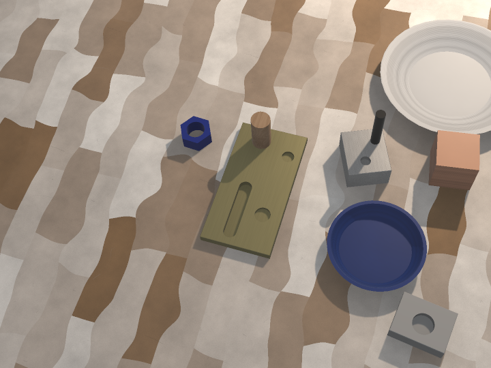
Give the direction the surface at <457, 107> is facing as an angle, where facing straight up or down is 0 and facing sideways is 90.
0°
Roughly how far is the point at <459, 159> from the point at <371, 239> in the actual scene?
14.6 centimeters
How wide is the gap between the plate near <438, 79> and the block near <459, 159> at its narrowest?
1.4 centimeters
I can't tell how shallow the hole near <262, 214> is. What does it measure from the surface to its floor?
0.4 centimeters
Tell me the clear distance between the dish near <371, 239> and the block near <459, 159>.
5.9 centimeters
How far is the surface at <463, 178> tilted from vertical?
0°
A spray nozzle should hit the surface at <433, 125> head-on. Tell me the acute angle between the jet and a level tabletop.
62°
